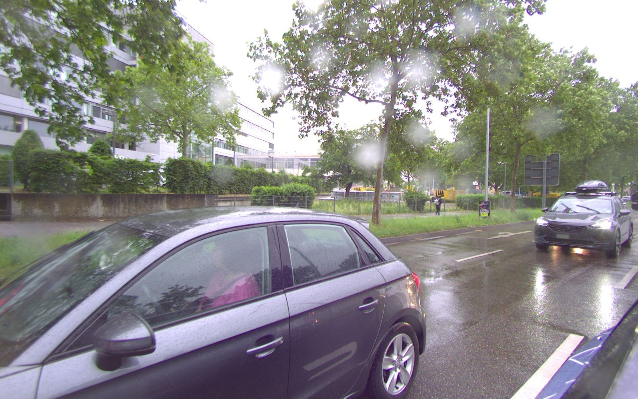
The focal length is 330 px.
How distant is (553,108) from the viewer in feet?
72.2

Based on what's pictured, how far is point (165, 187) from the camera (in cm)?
1723

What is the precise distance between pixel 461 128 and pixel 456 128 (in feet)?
1.44

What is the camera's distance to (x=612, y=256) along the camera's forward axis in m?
8.50

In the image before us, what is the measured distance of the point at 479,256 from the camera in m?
8.33

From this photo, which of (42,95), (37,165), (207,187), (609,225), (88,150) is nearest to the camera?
(42,95)

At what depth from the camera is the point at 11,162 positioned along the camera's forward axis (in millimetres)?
13191

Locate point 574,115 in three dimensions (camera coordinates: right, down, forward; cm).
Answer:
(1572, -470, 2001)

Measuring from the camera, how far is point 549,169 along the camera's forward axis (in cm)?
2837

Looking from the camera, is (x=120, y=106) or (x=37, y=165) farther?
(x=37, y=165)

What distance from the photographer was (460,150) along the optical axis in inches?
1018

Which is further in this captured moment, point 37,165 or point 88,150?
point 88,150

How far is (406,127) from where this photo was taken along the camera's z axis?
17.7 meters

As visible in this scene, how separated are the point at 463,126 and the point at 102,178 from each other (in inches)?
934

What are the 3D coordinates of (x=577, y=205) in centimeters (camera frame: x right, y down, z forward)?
(859, 31, 1078)

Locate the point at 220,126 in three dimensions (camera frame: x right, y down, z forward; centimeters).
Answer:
(-953, -674, 3337)

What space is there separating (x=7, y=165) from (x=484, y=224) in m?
21.2

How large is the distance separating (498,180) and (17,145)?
5374cm

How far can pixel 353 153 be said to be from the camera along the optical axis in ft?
107

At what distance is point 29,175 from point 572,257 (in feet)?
63.3

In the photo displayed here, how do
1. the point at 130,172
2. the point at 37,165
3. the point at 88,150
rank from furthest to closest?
the point at 88,150, the point at 130,172, the point at 37,165

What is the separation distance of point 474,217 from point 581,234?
32.1 ft
